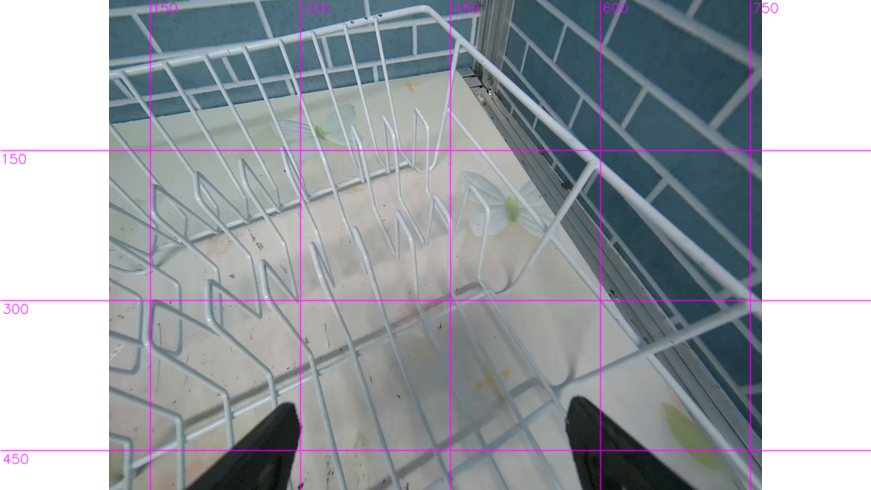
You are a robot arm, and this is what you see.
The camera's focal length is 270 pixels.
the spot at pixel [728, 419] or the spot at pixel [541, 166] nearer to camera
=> The spot at pixel [728, 419].
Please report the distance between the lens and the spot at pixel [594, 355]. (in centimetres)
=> 20.4 centimetres.
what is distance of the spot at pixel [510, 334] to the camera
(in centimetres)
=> 20.7 centimetres.
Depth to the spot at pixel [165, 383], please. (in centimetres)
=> 18.6 centimetres.
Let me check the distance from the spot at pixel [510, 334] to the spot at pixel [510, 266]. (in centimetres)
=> 6.0 centimetres.
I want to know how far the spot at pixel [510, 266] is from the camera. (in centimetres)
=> 24.6 centimetres.
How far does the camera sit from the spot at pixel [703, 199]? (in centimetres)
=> 22.3 centimetres.
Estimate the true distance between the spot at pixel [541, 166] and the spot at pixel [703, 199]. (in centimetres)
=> 18.4 centimetres.
